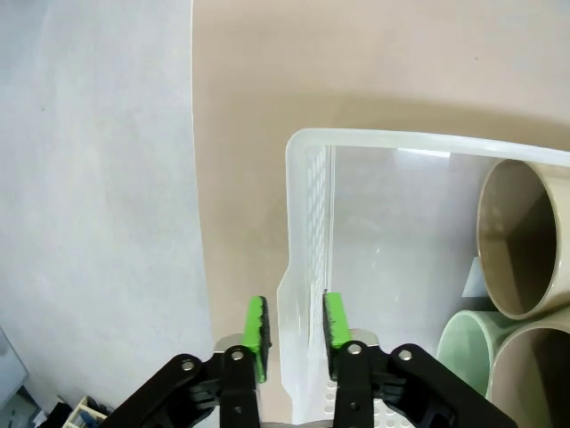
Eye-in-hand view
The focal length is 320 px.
How far from the camera would you say the spot at pixel (483, 12) is in m?
0.134 m
State how much farther from the camera the spot at pixel (117, 200) is than the spot at pixel (272, 237). Give it in m.
1.058 m
depth of the spot at pixel (56, 339)
Give it in m.
1.902 m
